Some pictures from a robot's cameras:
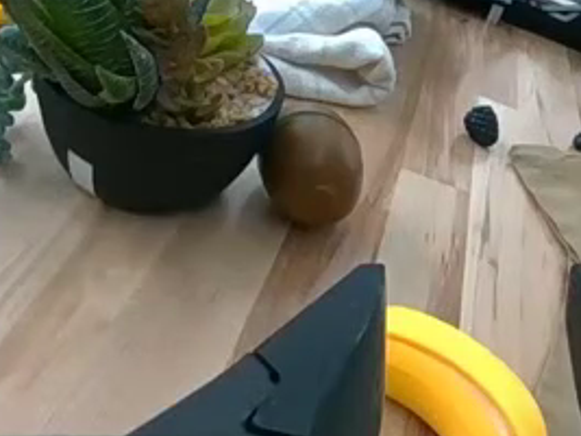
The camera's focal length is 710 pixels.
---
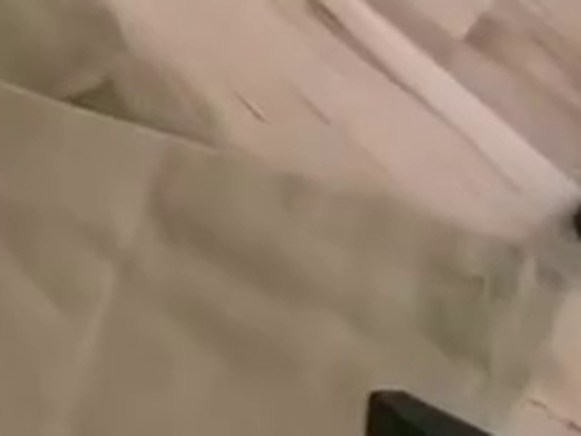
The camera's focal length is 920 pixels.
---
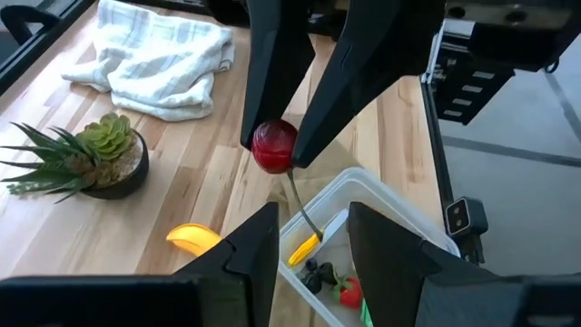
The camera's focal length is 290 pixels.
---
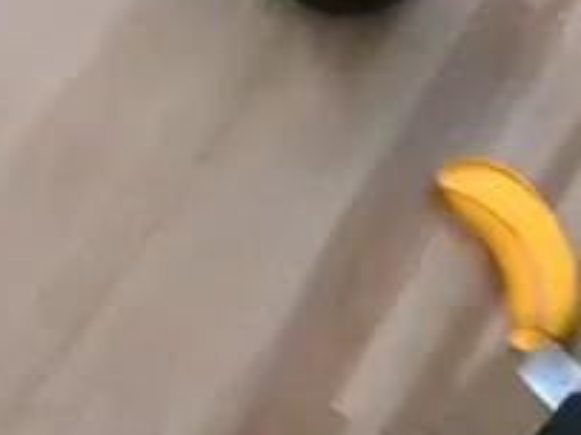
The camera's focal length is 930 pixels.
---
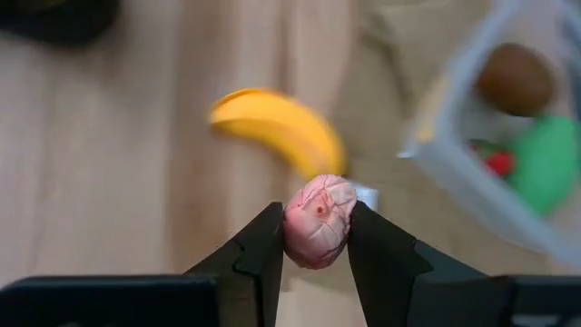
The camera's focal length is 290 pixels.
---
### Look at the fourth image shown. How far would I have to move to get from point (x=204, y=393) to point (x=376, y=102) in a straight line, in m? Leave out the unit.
0.161

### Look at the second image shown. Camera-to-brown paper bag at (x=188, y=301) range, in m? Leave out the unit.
0.291

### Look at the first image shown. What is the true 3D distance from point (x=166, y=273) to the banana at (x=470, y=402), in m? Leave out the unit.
0.131

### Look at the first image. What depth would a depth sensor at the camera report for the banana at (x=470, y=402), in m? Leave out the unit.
0.248

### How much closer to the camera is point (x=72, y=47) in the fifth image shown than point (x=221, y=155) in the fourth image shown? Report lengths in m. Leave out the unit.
0.268

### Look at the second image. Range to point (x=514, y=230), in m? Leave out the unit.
0.308

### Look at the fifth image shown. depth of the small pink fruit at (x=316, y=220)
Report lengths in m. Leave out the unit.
0.093

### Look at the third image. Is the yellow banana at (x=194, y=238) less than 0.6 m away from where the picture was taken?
yes

